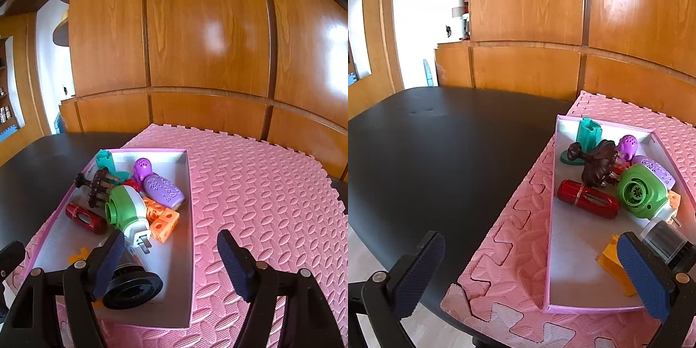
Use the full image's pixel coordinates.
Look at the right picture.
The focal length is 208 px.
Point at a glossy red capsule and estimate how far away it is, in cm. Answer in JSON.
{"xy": [587, 199], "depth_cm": 21.3}
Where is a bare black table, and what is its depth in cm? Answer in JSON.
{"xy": [431, 155], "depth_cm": 35.3}
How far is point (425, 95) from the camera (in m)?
0.643
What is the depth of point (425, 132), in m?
0.425
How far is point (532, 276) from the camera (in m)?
0.172
